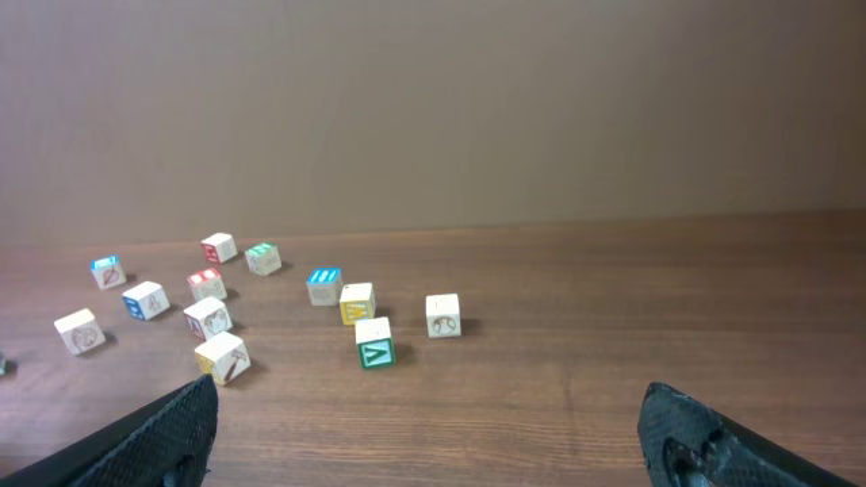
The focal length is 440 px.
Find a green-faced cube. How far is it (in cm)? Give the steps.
Pixel: (374, 342)
Endpoints: (370, 320), (378, 366)
Size in the image = sqrt((378 - 370)^2 + (366 - 320)^2) = 47 px
True size: about 4.0 cm
Depth = focal length * true size / size in the image = 440 * 4.0 / 47 = 37.4 cm
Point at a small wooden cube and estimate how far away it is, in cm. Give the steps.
Pixel: (221, 353)
Endpoints: (201, 371), (244, 345)
Size in the image = sqrt((244 - 201)^2 + (371 - 345)^2) = 50 px
True size: about 4.1 cm
Depth = focal length * true size / size in the image = 440 * 4.1 / 50 = 36.1 cm
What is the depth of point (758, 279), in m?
0.44
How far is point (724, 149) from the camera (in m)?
0.55
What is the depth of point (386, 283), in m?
0.51
